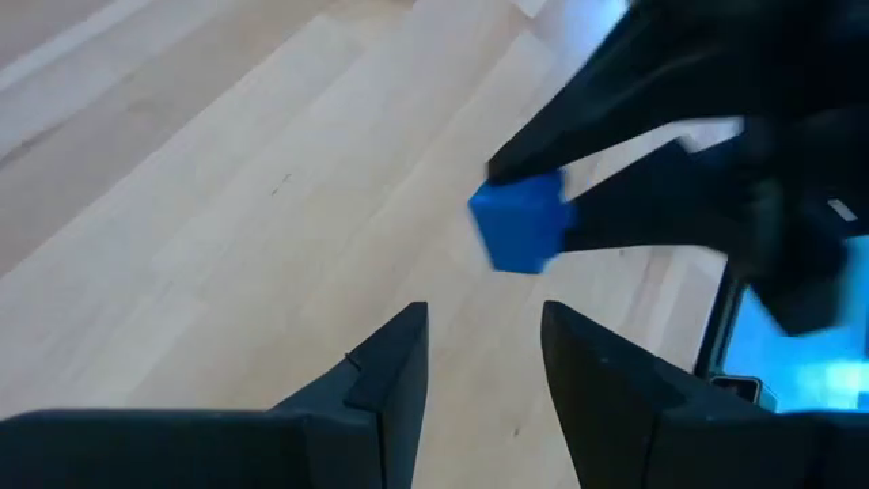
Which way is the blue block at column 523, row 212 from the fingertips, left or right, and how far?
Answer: right: 18 mm
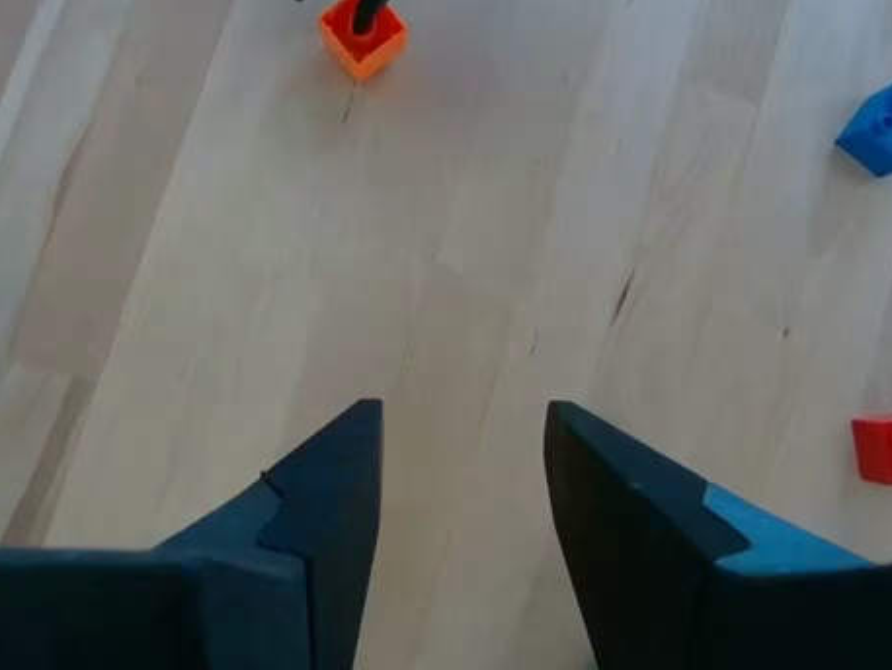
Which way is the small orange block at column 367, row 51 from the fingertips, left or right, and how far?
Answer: left: 30 mm
